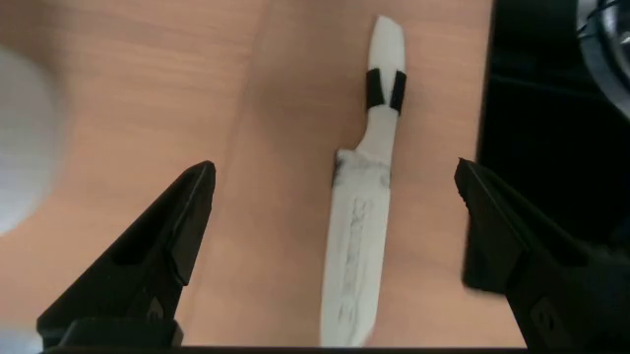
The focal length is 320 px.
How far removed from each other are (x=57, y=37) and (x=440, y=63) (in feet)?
1.140

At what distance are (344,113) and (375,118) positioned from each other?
0.099ft

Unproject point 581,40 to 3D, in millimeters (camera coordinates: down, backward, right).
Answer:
(-118, -278, 235)

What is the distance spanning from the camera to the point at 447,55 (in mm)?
287

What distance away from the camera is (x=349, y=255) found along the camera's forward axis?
244mm

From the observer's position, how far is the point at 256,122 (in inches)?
10.84

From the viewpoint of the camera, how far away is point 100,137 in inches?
10.71

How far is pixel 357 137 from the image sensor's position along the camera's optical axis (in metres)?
0.272

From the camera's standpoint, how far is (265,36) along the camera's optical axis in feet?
0.957

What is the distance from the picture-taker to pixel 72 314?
2.40 inches

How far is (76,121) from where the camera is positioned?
0.274 meters

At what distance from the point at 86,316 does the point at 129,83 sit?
273mm

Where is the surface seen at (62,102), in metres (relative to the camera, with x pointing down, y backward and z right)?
(-0.063, -0.276, -0.217)

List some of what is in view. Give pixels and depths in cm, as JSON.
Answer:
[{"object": "knife", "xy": [363, 231], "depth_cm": 24.5}]

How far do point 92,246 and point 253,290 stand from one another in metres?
0.134
